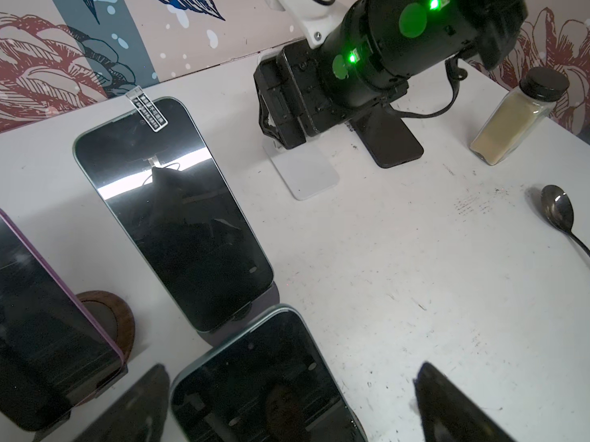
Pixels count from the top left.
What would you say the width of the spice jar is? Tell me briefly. The spice jar is roughly 48 millimetres across.
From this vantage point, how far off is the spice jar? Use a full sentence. In camera coordinates, the spice jar has a depth of 320 millimetres.
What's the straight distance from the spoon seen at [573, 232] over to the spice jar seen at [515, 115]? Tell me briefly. The spoon and the spice jar are 150 millimetres apart.
